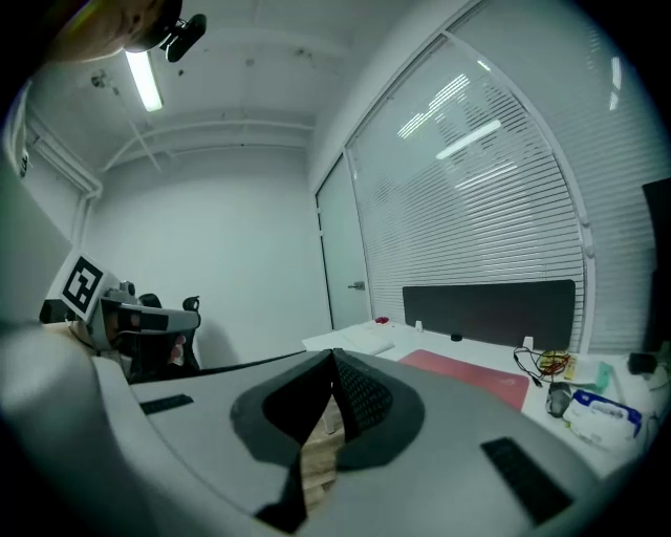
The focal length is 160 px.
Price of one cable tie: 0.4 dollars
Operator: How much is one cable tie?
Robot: 0.4 dollars
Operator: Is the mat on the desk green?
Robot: No, the mat on the desk is pinkish red.
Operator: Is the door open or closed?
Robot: Closed
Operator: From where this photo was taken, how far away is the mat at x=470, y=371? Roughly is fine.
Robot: around 1ft
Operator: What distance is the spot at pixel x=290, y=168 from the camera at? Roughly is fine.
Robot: around 7ft
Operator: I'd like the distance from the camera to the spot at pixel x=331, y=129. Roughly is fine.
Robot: around 5ft
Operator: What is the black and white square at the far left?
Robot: It is a printed square marker with a black and white pattern.
